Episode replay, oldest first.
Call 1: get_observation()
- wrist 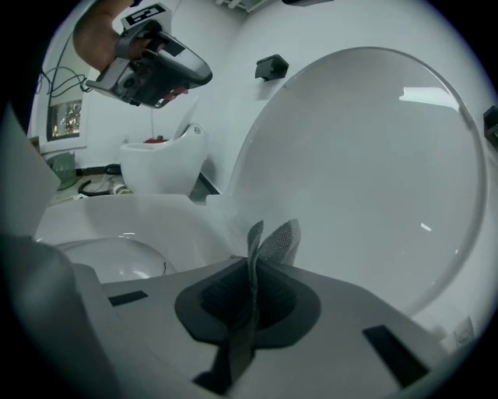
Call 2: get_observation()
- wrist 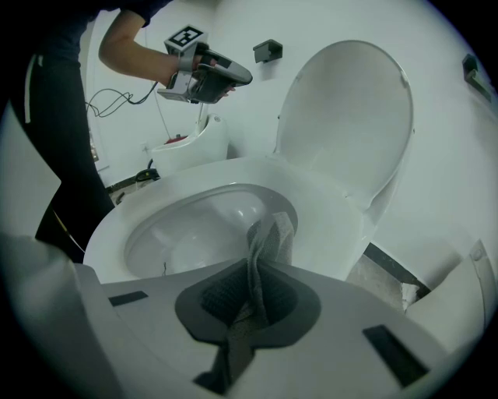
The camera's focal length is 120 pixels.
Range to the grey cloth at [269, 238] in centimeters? Depth: 11.0 cm.
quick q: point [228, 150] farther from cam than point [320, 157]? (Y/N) Y.
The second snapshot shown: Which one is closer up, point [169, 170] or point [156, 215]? Point [156, 215] is closer to the camera.
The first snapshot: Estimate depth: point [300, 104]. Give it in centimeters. 16.5 cm.
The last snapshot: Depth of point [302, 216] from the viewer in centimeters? That's 19.5 cm.
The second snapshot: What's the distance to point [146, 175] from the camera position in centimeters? I'd estimate 114.6 cm.
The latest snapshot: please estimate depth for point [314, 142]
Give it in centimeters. About 28.6 cm from the camera.
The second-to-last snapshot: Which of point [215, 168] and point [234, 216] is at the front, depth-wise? Should be point [234, 216].
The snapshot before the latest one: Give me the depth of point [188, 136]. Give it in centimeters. Roughly 68.4 cm.
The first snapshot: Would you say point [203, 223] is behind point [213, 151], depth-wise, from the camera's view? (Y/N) N.
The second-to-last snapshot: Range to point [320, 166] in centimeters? About 13.9 cm from the camera.
